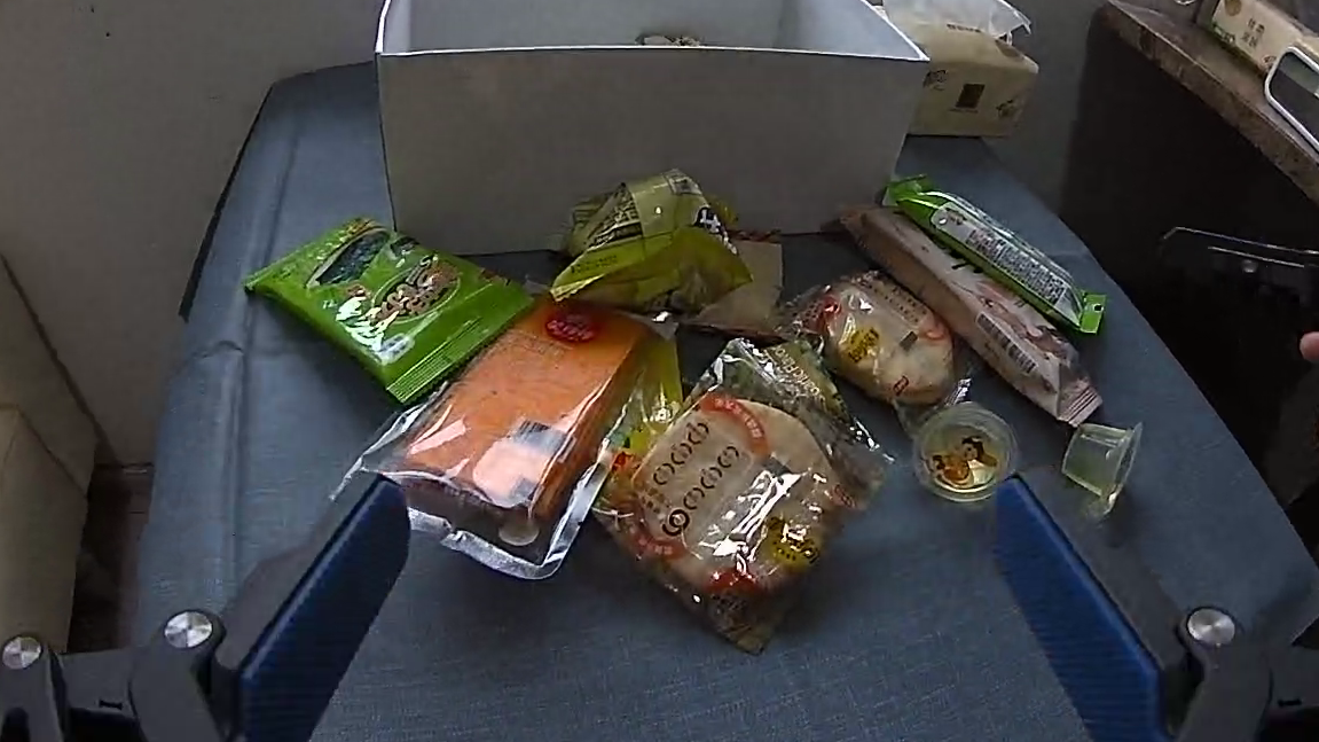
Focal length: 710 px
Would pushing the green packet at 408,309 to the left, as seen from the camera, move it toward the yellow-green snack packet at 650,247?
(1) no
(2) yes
(1)
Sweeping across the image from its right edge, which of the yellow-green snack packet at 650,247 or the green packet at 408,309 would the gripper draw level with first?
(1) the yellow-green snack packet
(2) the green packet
(1)
